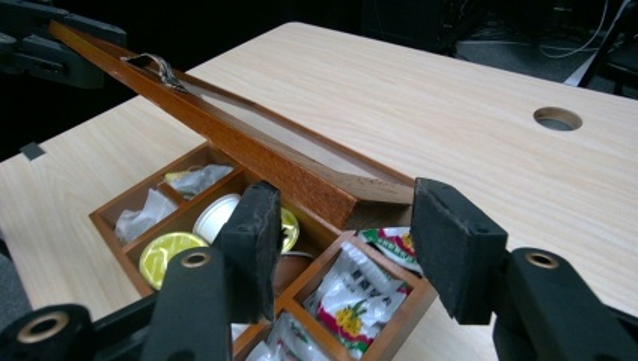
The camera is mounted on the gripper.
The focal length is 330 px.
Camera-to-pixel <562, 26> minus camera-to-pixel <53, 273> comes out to 1475 millimetres.
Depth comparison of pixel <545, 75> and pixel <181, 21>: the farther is pixel <545, 75>.
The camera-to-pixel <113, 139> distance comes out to 462 millimetres.
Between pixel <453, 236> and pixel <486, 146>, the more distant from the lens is pixel <486, 146>.
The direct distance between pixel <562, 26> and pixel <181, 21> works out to 1954 millimetres.
